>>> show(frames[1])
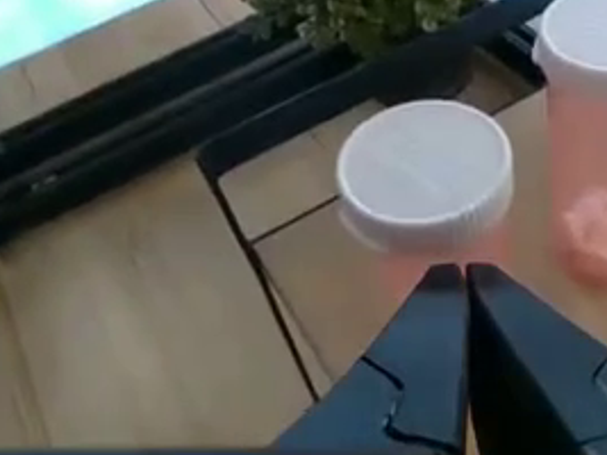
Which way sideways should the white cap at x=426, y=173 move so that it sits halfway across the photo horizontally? Left.
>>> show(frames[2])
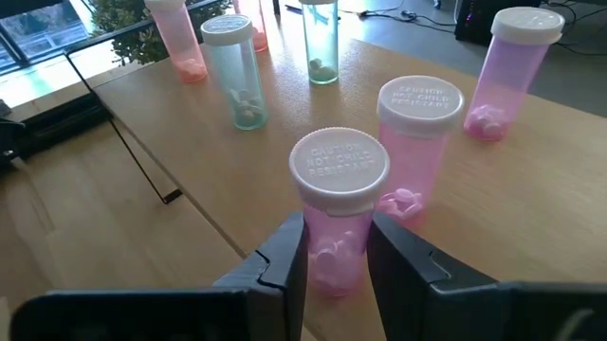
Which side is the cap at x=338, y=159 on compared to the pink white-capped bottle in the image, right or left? Right.
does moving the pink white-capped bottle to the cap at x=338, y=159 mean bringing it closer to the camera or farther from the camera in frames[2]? Closer.
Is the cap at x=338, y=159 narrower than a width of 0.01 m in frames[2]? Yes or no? No.
